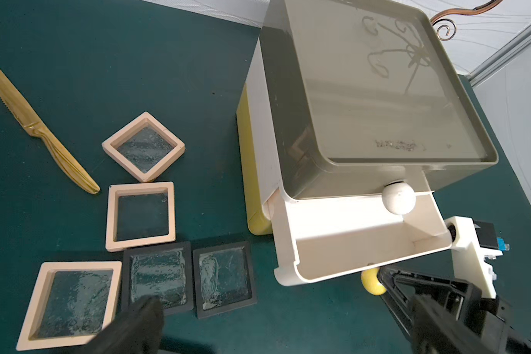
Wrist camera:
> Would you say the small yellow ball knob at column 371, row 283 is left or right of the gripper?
Right, that's it.
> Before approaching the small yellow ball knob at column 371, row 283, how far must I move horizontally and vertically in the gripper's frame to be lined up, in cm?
You'd move 8.7 cm right and 13.1 cm down.
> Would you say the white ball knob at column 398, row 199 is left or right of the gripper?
Right, that's it.
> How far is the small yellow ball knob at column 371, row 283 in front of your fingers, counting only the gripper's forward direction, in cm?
12.4 cm more.
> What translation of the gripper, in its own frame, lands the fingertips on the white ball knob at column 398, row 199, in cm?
Go 9.6 cm right, 3.5 cm down and 12.5 cm forward.
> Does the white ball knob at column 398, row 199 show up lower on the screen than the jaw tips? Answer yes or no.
No.
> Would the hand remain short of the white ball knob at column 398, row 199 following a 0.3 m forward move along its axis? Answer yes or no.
no
